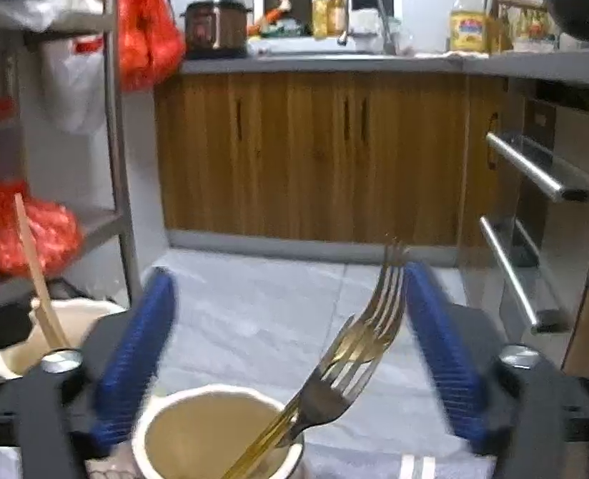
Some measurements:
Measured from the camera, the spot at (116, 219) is eighty-nine centimetres away.
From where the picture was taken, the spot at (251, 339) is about one hundred twenty-nine centimetres away.
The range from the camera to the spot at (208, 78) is one hundred fifty-six centimetres.
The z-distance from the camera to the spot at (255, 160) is one hundred sixty-four centimetres.
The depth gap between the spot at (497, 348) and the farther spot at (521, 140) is seventy-one centimetres.
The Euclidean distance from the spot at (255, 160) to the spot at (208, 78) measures thirty-six centimetres.
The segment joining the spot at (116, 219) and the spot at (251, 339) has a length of fifty-eight centimetres.
